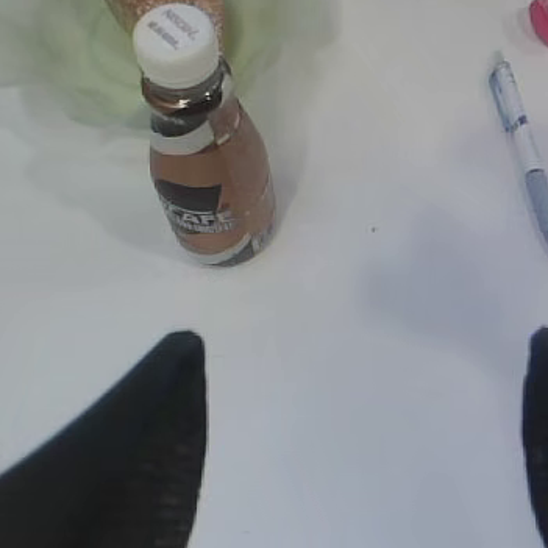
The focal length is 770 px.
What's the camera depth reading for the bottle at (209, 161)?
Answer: 34.4 cm.
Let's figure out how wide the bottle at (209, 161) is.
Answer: 4.6 cm.
